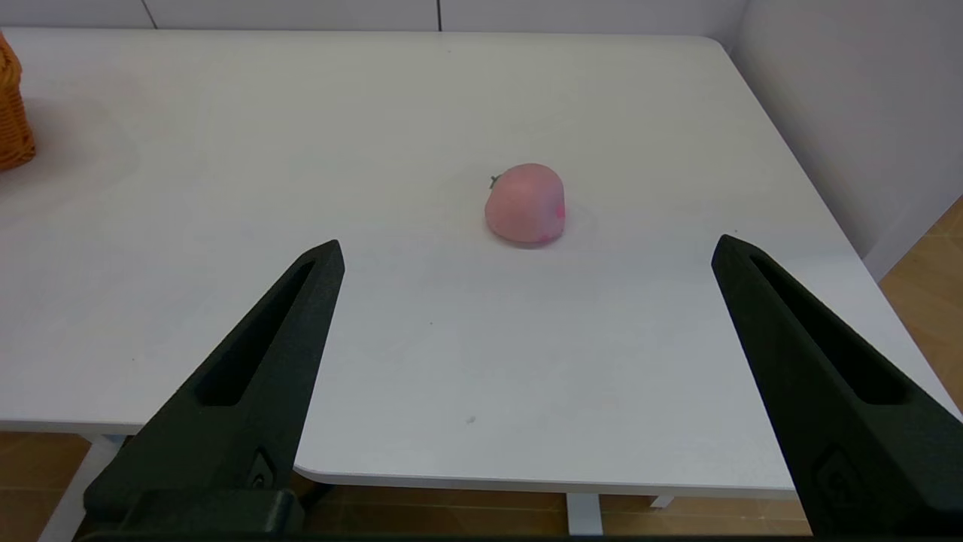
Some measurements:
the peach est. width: 0.058 meters
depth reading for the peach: 0.344 meters
